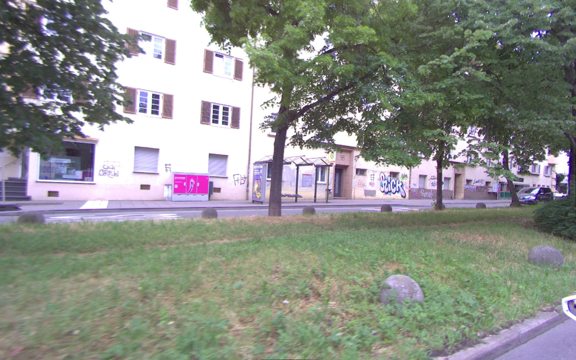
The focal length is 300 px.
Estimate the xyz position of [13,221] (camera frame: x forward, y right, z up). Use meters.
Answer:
(5.39, -5.06, -0.69)

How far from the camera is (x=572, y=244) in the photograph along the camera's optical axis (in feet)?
20.9

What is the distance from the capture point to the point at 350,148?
23797 mm

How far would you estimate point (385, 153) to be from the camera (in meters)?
6.48

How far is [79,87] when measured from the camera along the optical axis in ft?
19.0

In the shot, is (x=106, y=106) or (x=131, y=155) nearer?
(x=106, y=106)

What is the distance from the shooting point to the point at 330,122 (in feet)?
25.1

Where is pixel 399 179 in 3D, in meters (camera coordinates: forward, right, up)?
(26.90, 9.98, 0.21)

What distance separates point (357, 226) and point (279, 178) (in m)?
3.33

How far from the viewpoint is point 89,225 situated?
17.0ft

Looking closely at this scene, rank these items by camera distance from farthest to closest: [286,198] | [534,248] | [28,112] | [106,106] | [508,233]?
[286,198], [508,233], [106,106], [534,248], [28,112]

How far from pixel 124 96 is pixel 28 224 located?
2775 mm

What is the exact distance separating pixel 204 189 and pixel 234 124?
4446 millimetres

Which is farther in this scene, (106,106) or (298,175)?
(298,175)

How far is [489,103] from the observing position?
7044mm

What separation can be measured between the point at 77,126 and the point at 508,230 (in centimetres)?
1020

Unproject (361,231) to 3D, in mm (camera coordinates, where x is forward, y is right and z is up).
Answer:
(6132, 1480, -976)

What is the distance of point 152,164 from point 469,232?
15.6 meters

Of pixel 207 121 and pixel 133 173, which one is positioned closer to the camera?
pixel 133 173

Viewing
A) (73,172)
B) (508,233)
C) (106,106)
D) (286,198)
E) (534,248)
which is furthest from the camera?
(286,198)

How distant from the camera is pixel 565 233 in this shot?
7.72 meters

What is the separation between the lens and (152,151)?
656 inches

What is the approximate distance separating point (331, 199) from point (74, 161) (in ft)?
50.8
